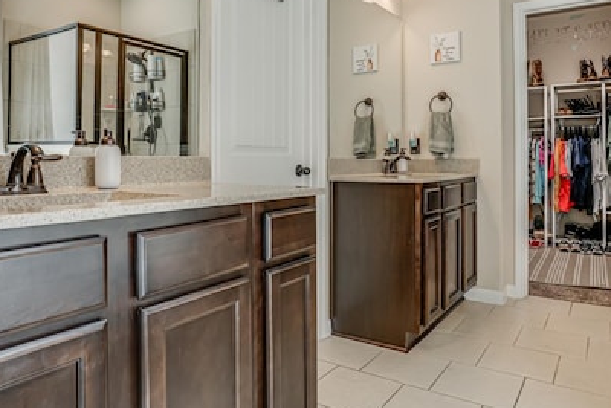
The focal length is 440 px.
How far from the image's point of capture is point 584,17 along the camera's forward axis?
4675 mm

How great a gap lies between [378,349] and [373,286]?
330mm

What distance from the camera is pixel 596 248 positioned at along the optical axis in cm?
470

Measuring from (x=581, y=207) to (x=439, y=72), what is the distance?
9.25 feet

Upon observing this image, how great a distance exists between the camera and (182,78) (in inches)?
69.8

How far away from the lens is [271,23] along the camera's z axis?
220 cm

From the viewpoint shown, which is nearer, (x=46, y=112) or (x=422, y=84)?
(x=46, y=112)

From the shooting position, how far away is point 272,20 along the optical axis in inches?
87.0

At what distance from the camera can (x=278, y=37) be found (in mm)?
2258

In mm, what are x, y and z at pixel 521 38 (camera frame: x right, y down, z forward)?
(1602, -1223, 3109)

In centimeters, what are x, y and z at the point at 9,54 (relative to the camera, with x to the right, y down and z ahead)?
(-85, -44, 128)

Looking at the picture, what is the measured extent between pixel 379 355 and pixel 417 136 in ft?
5.68

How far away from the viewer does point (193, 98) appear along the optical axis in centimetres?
182

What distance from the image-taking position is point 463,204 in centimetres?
294

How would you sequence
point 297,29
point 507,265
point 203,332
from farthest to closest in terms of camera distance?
point 507,265, point 297,29, point 203,332

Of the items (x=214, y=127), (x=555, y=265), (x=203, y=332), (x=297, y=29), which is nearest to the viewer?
(x=203, y=332)

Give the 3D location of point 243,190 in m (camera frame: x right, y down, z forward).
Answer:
(-0.19, -0.05, 1.41)

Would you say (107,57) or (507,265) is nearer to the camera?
(107,57)

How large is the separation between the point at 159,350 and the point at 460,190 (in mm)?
2304

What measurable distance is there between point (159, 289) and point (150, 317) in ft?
0.20

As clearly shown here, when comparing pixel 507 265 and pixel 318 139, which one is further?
pixel 507 265

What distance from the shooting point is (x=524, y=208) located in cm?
326

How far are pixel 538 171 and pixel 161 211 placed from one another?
5023mm
